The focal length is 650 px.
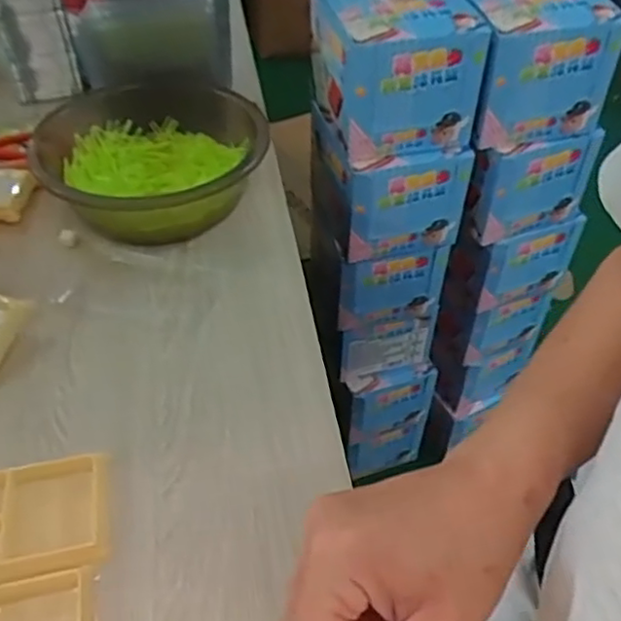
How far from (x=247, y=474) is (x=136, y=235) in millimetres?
269

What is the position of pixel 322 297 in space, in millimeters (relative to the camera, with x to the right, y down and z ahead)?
(19, -21, 1015)

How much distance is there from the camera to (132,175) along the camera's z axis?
0.67 m

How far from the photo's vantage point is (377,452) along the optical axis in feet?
3.74

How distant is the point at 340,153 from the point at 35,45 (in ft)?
1.56

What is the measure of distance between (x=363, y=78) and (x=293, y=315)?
272 mm

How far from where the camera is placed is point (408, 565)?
23.8 cm

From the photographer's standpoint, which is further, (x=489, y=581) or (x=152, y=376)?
(x=152, y=376)

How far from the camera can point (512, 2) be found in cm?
71.6

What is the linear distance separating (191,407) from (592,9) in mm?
593

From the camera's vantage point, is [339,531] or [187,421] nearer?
[339,531]

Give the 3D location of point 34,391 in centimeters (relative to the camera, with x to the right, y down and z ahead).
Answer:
(-21.8, 6.4, 51.4)

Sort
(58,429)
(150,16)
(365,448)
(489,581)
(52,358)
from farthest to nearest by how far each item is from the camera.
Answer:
(365,448) > (150,16) > (52,358) > (58,429) > (489,581)

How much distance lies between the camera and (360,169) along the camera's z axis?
0.72m

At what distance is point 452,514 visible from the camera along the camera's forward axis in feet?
0.83

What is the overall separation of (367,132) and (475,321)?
386 millimetres

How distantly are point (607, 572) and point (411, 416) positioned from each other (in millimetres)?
879

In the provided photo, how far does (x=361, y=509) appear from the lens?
0.26m

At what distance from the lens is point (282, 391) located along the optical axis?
0.50m

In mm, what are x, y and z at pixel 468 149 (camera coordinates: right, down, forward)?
(181, -184, 743)

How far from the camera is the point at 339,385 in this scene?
1002mm

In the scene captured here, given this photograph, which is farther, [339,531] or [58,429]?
[58,429]

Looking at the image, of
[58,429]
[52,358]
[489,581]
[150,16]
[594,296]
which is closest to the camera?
[489,581]
